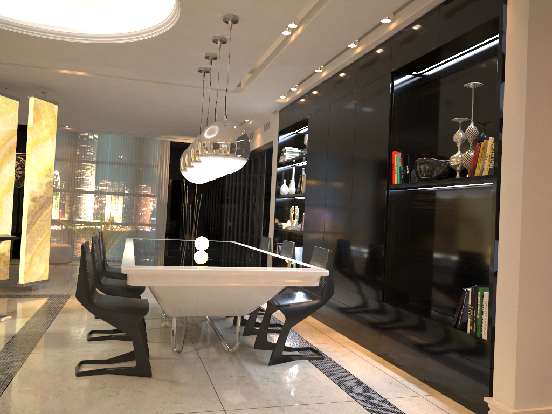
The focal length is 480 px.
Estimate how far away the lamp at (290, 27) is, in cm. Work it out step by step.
Opposite edges: (297, 19), (283, 35)
Physical size ~ 16.9 cm
Size in the image = sqrt((297 - 283)**2 + (35 - 19)**2) = 21 px
Depth = focal length * physical size / size in the image = 480 * 16.9 / 21 = 386.3 cm
